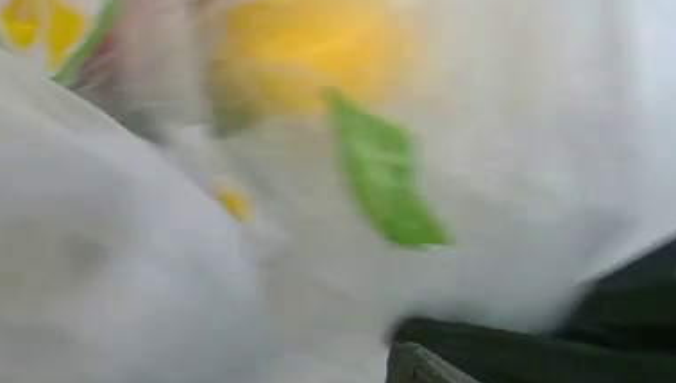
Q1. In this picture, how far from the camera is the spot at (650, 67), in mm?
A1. Depth: 442 mm.

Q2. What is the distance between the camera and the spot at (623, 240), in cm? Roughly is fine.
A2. It's roughly 43 cm from the lens.

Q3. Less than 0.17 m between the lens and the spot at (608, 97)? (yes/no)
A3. No

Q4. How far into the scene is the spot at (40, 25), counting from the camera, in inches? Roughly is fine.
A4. Around 9 in.

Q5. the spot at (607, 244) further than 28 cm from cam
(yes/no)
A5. Yes

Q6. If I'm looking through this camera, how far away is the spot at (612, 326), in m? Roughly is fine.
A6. 0.20 m from the camera.

